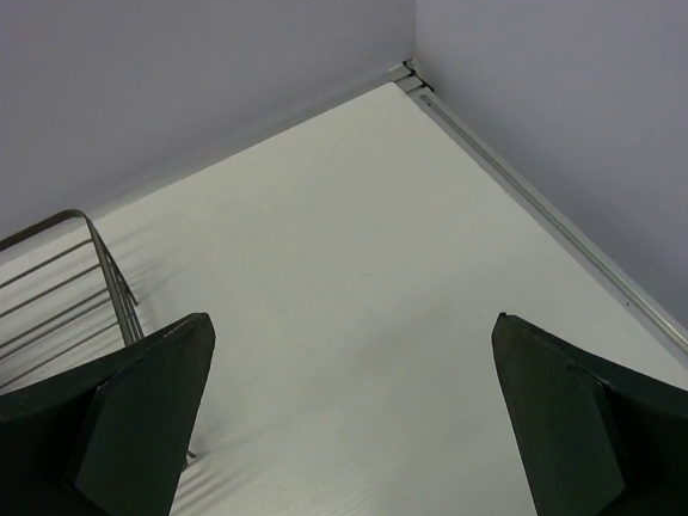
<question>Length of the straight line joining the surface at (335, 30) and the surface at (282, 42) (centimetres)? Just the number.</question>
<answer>7.0</answer>
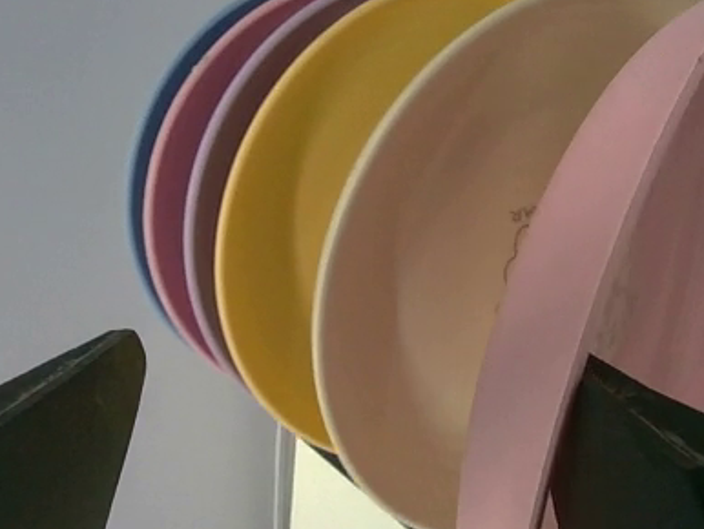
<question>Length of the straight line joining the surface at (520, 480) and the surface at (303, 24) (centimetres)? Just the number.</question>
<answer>17.3</answer>
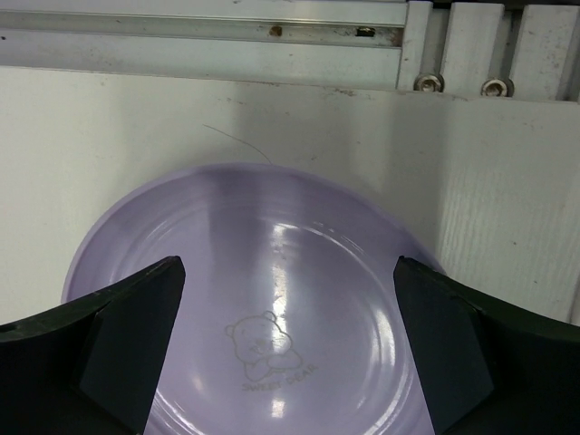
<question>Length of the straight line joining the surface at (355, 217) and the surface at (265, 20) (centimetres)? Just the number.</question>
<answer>10.2</answer>
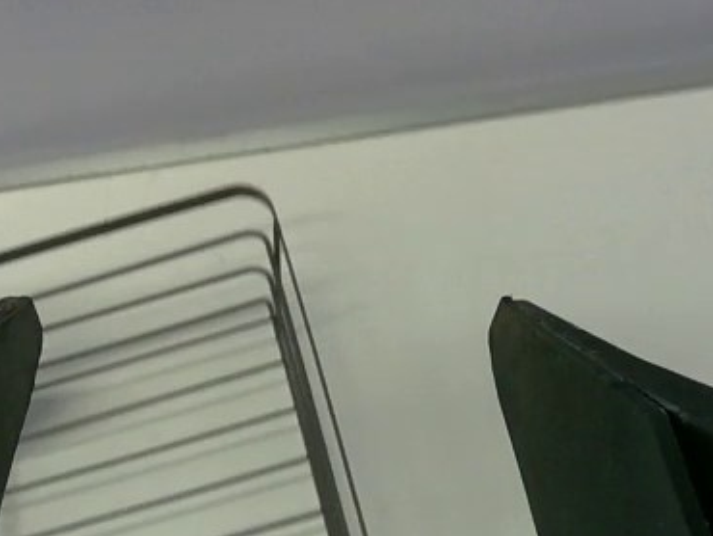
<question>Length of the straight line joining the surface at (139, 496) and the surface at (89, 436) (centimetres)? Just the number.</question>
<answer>5.3</answer>
